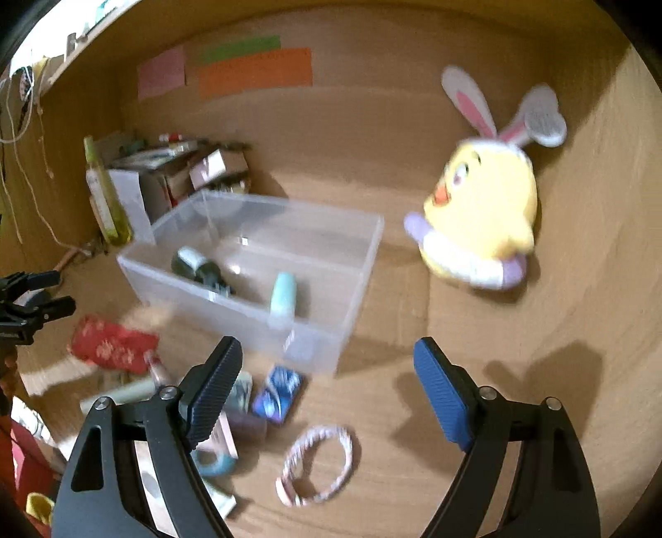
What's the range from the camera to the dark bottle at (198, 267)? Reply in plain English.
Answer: 9.9 inches.
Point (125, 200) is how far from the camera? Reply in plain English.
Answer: That's 12.9 inches.
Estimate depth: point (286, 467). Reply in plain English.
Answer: The depth is 5.7 inches.
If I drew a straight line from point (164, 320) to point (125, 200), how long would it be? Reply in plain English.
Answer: About 9.9 inches, straight-line.
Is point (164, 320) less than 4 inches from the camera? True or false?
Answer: false
